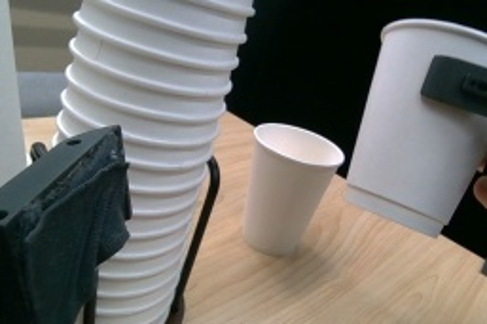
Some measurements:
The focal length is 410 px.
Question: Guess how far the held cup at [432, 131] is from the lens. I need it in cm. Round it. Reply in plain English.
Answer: The held cup at [432, 131] sits 22 cm from the camera.

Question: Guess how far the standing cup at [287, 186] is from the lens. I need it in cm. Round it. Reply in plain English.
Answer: The standing cup at [287, 186] sits 37 cm from the camera.

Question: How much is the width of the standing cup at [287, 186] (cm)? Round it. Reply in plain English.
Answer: The width across the standing cup at [287, 186] works out to 7 cm.

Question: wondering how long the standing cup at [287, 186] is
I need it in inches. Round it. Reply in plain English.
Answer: Lengthwise, the standing cup at [287, 186] comes in at around 5 in.

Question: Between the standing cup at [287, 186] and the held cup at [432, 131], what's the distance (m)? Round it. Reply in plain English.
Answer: Taking depth into account, the standing cup at [287, 186] and the held cup at [432, 131] are 0.17 m apart.

